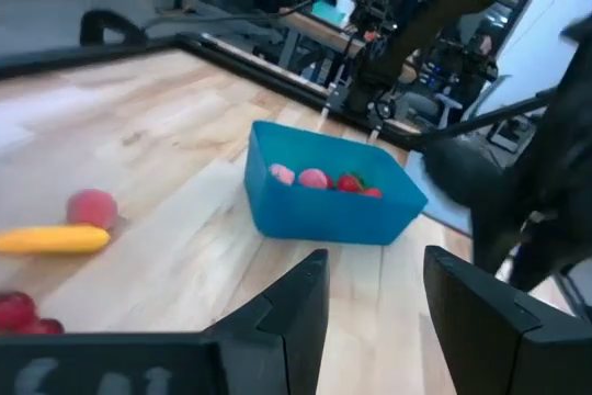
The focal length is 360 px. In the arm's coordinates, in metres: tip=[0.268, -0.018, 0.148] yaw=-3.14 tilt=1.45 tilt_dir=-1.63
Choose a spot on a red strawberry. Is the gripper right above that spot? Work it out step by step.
Red strawberry: pixel (11, 305)
Going straight down, the gripper lands: below the picture
Error right in the picture ≈ -0.145 m
Error up in the picture ≈ 0.054 m
Picture right, in the arm's axes = (cos(yaw), sin(yaw)) = (cos(-3.14), sin(-3.14)) = (-1.000, -0.002)
Picture up, in the arm's axes = (-sin(yaw), cos(yaw)) = (0.002, -1.000)
Move = error right · picture right + error up · picture up = -0.145 · (-1.000, -0.002) + 0.054 · (0.002, -1.000) = (0.145, -0.054) m
Target = tip + move = (0.268, -0.018) + (0.145, -0.054) = (0.413, -0.072) m
Length of the move = √(0.145² + (-0.054)²) = 0.155 m
Lined up (within 0.02 m)? 0.155 ≥ 0.02, so no
